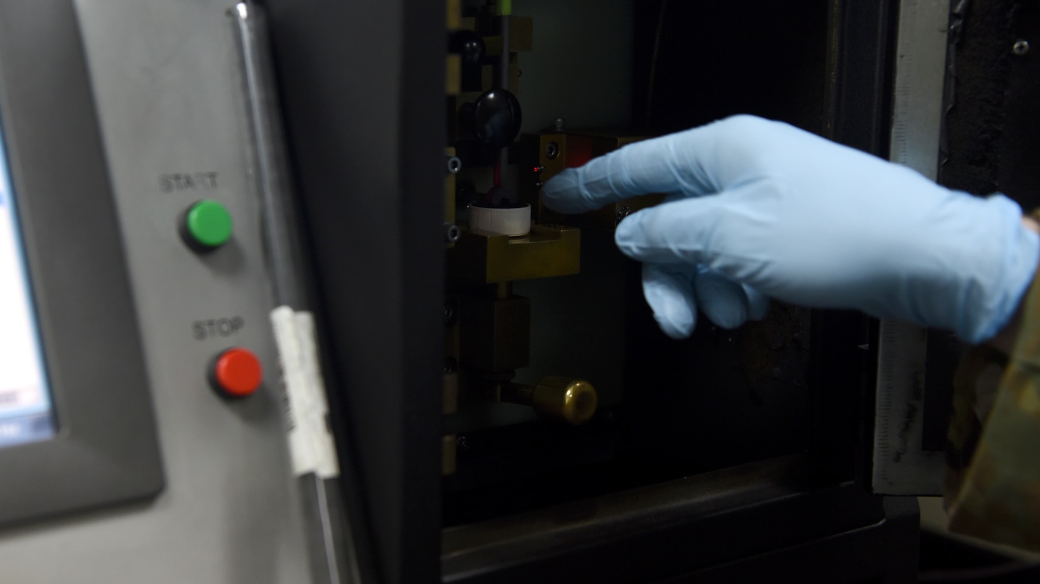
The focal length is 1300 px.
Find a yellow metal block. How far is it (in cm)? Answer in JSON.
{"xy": [516, 255], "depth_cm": 66.7}
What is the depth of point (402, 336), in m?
0.50
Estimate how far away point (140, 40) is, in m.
0.53
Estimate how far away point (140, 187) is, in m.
0.53
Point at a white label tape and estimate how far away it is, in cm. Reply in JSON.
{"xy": [304, 393], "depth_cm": 51.2}
